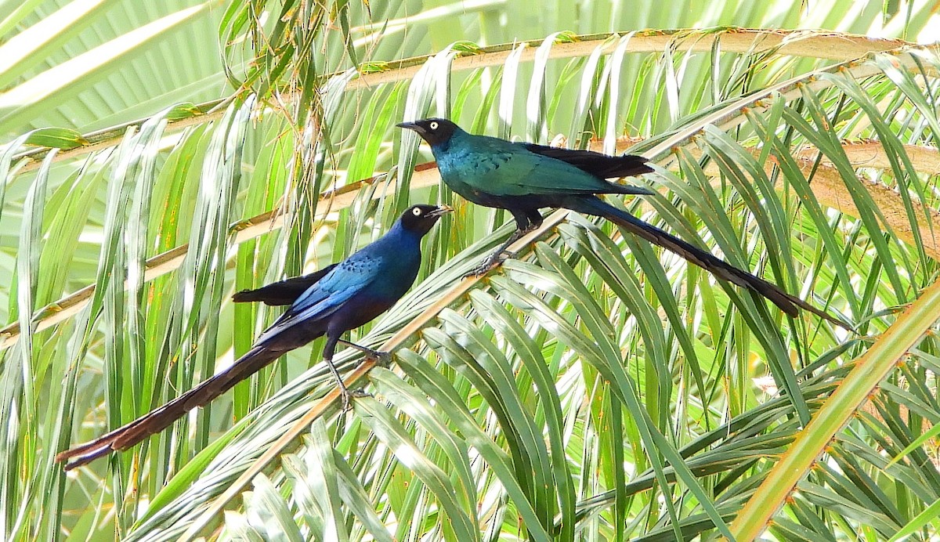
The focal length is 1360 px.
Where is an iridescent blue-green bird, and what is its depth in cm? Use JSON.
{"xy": [564, 189], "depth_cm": 132.2}
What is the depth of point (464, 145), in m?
1.399
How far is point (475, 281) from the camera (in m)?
1.354
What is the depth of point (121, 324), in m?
1.400
